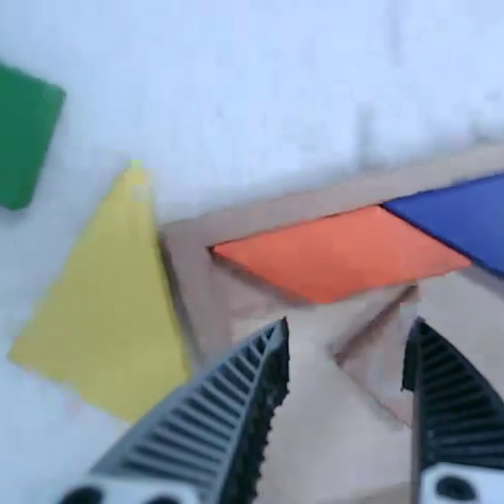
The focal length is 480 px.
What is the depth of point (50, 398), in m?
0.149
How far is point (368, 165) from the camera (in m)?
0.135
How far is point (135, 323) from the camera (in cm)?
13.6
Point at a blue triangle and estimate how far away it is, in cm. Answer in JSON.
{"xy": [497, 225], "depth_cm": 13.4}
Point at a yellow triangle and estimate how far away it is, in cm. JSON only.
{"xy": [111, 305], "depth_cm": 13.4}
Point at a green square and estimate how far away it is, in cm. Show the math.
Pixel: (12, 130)
Endpoints: (22, 71), (22, 207)
Apparent span = 207 - 71 = 136 px
True span: about 3.5 cm
Distance from the camera = focal length * true span / apparent span = 480 * 3.5 / 136 = 12.4 cm
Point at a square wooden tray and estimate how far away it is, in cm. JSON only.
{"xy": [191, 289], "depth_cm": 13.6}
